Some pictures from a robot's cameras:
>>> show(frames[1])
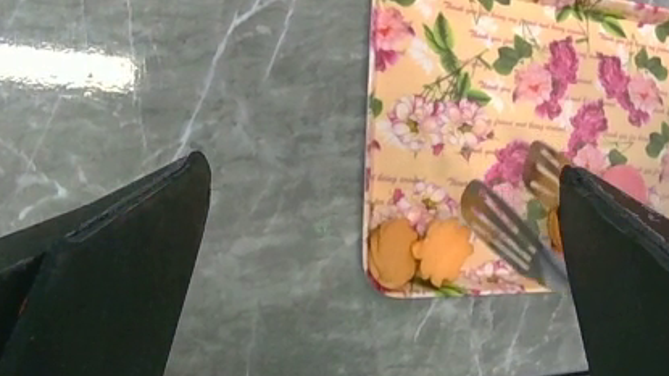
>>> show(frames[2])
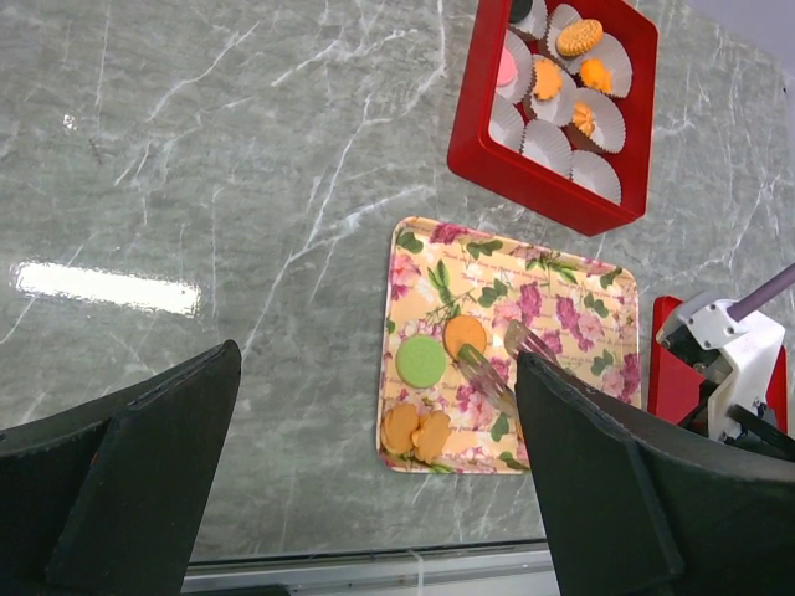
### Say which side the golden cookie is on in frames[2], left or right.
right

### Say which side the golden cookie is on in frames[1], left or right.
right

